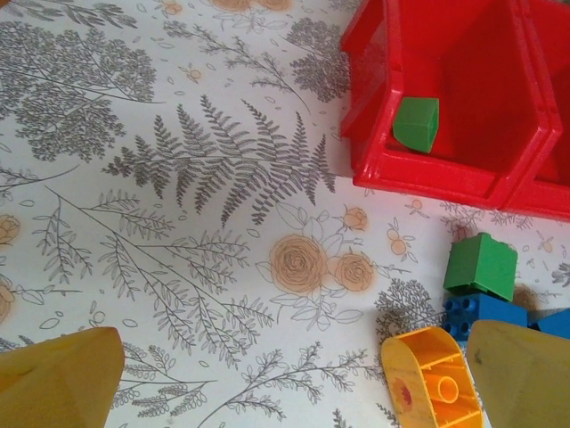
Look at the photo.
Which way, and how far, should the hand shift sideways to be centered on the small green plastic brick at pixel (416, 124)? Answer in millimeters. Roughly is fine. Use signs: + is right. 98
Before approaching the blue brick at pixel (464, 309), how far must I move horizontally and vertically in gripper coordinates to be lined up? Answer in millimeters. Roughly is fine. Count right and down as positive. 116, 86
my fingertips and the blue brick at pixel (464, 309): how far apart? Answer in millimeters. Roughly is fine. 182
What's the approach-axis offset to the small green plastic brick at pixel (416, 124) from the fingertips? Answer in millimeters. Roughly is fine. 205
